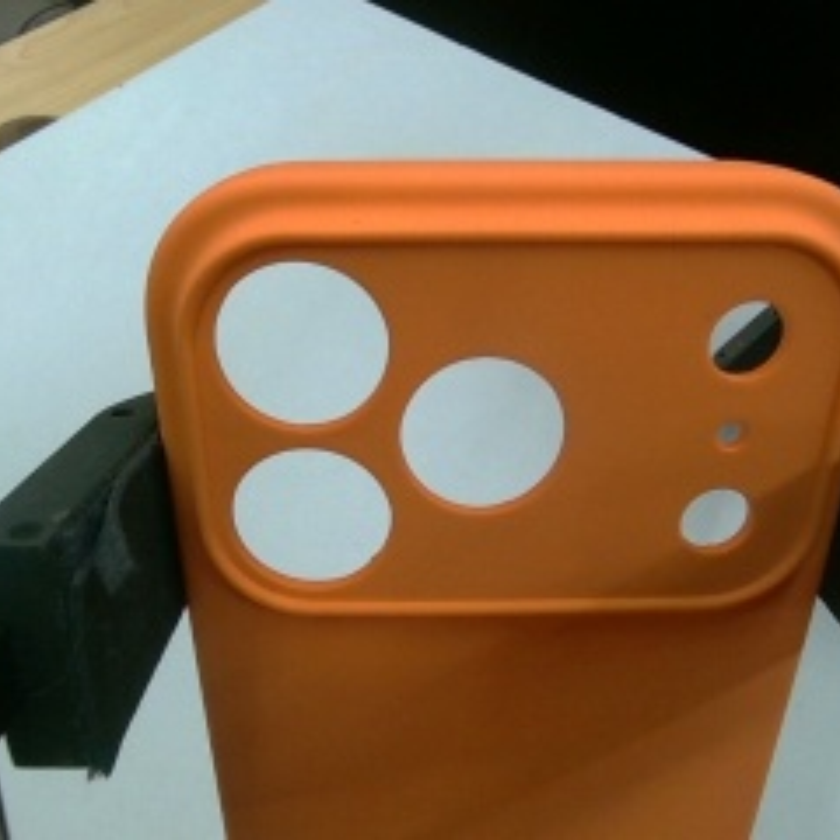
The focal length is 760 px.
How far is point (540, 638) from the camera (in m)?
0.089
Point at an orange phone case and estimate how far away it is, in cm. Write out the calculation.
Location: (516, 684)
Opposite edges: (176, 500), (838, 500)
Size in the image = 838 - 176 = 662 px
Real size ≈ 7.3 cm
Distance = focal length * real size / size in the image = 760 * 7.3 / 662 = 8.4 cm
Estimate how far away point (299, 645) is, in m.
0.089
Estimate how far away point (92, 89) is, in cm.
46.2
